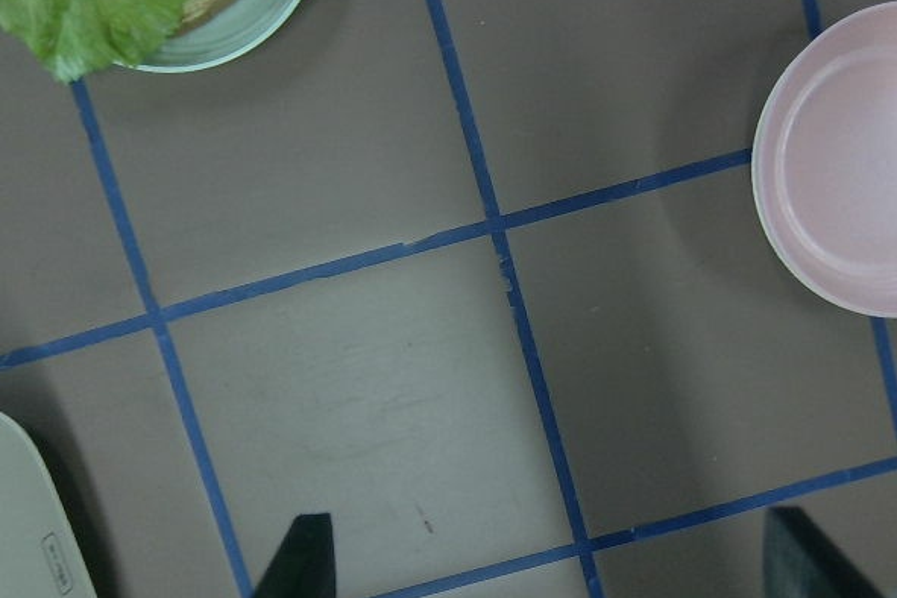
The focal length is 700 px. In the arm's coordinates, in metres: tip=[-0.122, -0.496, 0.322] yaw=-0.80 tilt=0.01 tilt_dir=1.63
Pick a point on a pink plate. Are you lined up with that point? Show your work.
Pink plate: pixel (861, 152)
Going straight down, the gripper lands at: (510, 308)
Offset right in the picture ~ 0.236 m
Offset up in the picture ~ 0.104 m
Picture right, in the arm's axes = (cos(yaw), sin(yaw)) = (cos(-0.80), sin(-0.80)) = (0.697, -0.717)
Picture up, in the arm's axes = (-sin(yaw), cos(yaw)) = (0.717, 0.697)
Move = offset right * picture right + offset up * picture up = 0.236 * (0.697, -0.717) + 0.104 * (0.717, 0.697) = (0.239, -0.097) m
Target = tip + move = (-0.122, -0.496) + (0.239, -0.097) = (0.117, -0.593) m
Length of the move = sqrt(0.239**2 + (-0.097)**2) = 0.258 m
Lined up (within 0.02 m)? 0.258 >= 0.02, so no
